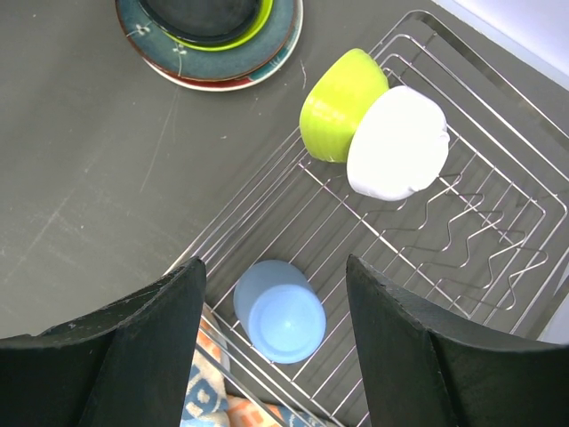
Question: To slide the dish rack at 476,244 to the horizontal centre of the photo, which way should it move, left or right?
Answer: left

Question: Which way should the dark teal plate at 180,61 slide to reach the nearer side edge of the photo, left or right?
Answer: left

